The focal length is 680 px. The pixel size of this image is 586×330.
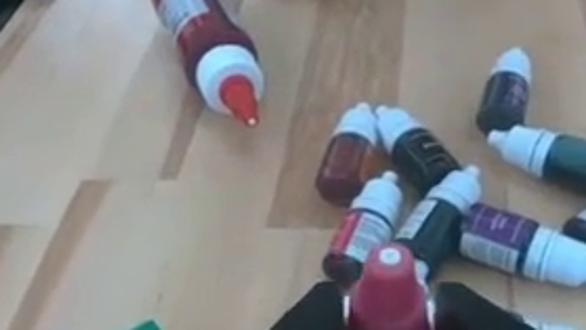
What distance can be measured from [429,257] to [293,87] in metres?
0.13

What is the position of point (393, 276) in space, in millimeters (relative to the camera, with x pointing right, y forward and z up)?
(14, 96, -16)

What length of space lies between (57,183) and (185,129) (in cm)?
6.0

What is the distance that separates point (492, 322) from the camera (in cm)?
8.7

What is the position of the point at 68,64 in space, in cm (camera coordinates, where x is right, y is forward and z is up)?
(-11.8, 36.8, 5.3)

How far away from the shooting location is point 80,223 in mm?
280

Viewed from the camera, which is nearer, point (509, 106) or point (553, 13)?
point (509, 106)

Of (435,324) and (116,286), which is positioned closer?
(435,324)

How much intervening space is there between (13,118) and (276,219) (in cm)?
15.6

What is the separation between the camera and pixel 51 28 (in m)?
0.40

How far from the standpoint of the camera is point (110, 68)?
14.09 inches

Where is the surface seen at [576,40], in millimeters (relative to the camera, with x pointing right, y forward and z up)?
(132, 313, 58)

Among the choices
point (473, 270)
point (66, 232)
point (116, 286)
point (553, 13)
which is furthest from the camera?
point (553, 13)

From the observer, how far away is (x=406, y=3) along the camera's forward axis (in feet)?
1.18

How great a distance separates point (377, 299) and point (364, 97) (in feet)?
0.71

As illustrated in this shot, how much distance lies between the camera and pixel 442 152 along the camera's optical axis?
25.4 centimetres

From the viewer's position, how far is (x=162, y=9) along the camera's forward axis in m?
0.34

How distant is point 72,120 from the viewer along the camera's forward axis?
330 mm

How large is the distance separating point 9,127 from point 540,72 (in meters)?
0.25

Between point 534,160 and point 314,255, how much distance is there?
0.09 meters

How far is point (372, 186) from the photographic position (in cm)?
24.7

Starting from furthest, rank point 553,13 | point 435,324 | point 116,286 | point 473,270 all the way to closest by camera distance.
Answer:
1. point 553,13
2. point 116,286
3. point 473,270
4. point 435,324
